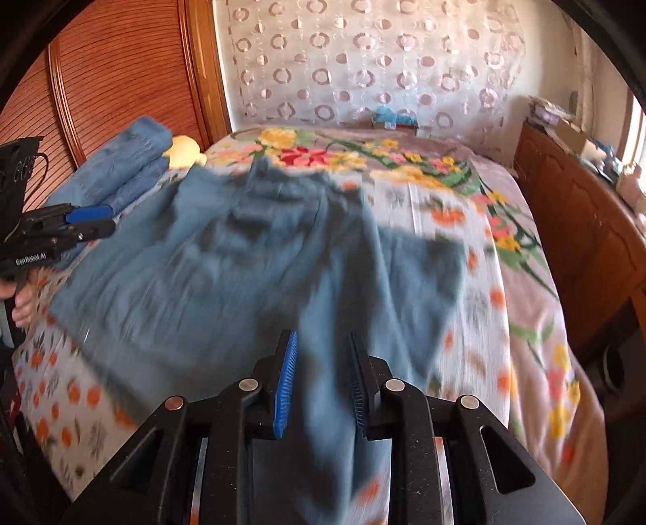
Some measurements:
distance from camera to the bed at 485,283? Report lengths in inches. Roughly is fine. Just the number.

7

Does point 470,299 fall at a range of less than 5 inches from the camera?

no

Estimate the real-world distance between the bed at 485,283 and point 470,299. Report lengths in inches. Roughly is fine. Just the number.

1

